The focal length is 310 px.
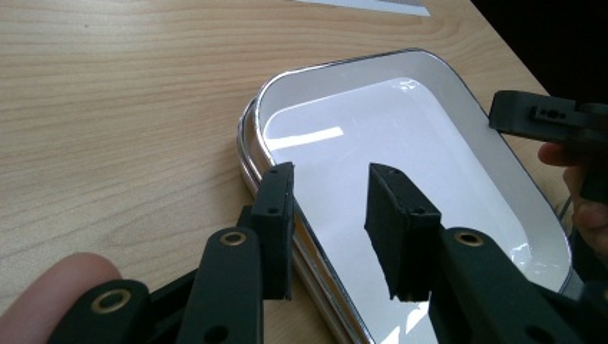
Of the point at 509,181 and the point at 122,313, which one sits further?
the point at 509,181

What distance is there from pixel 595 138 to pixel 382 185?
16.5cm

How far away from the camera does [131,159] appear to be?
0.122 meters

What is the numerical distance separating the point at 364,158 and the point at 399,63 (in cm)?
7.1

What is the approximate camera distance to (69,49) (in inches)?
5.17

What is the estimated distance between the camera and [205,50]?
168 millimetres

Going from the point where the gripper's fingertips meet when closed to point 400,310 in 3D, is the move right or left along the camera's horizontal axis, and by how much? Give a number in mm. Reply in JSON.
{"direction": "right", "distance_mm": 34}

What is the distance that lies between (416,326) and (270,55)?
167mm

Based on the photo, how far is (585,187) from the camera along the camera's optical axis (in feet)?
0.628

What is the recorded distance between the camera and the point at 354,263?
0.460ft

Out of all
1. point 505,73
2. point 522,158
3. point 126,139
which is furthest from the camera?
point 505,73

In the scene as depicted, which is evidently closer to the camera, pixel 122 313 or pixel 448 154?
pixel 122 313

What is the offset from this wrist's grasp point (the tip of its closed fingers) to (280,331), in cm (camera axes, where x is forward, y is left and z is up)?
(0.5, 1.9, -5.3)

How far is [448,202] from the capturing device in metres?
0.189

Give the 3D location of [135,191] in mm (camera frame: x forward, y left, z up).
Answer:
(118, 64, -7)

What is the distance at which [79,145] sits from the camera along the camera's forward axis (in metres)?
0.116

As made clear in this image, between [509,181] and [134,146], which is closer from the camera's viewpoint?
[134,146]

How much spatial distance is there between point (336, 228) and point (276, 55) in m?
0.116

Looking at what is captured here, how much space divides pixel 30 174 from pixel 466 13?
509 millimetres

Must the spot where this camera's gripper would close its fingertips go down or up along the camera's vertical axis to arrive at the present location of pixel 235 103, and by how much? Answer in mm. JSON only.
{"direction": "up", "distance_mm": 43}

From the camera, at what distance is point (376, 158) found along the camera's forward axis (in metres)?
0.177

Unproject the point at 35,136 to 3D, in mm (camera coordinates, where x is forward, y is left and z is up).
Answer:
(110, 96, 13)

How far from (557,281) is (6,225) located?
25.9cm

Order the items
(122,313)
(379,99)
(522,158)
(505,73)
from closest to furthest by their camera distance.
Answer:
(122,313) → (379,99) → (522,158) → (505,73)

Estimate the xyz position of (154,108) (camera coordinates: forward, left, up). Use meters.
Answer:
(0.137, 0.067, 0.028)

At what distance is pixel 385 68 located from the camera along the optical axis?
19.3 centimetres

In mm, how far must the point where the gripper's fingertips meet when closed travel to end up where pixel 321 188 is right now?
37
